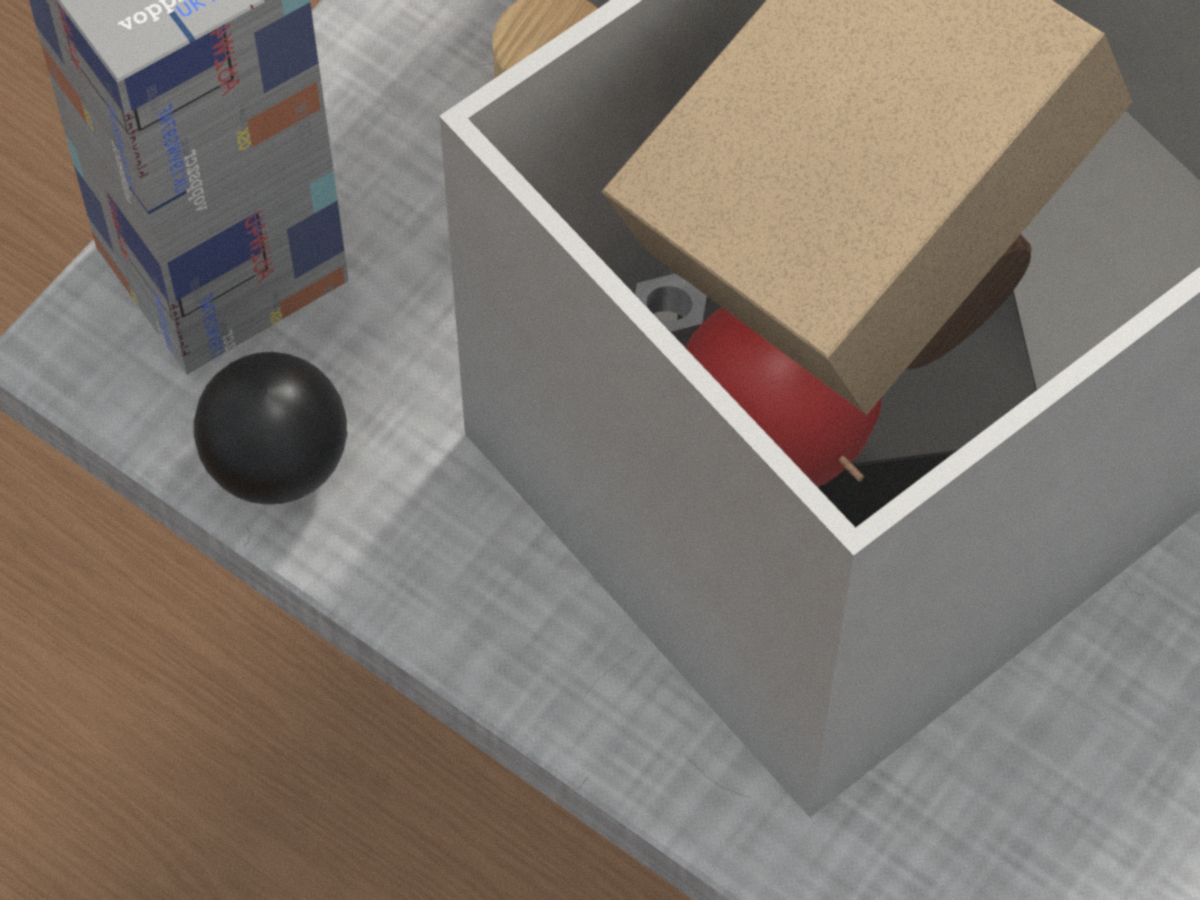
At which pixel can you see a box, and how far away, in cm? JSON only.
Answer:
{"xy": [867, 168], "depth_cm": 100.8}

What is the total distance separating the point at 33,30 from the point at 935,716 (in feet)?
4.04

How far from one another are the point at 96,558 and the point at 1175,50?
0.99 meters

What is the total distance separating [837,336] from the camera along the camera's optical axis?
990 mm

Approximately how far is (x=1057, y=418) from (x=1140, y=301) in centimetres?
26.5

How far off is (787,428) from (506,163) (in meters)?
0.14

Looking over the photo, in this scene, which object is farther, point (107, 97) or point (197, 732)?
point (197, 732)

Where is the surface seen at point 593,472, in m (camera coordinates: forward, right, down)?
(1.115, -0.002, 0.008)

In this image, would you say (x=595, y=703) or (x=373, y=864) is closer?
(x=595, y=703)

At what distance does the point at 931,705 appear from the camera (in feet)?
3.77

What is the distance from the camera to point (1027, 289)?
124.5cm

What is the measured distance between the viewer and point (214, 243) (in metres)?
1.17

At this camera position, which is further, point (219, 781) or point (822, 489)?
point (219, 781)

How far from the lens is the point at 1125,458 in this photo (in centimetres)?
107.9

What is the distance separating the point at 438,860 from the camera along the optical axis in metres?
1.94

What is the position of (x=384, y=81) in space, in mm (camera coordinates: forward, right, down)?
(1292, -87, -148)

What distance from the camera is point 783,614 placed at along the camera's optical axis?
1038 mm

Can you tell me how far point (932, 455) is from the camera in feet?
3.75
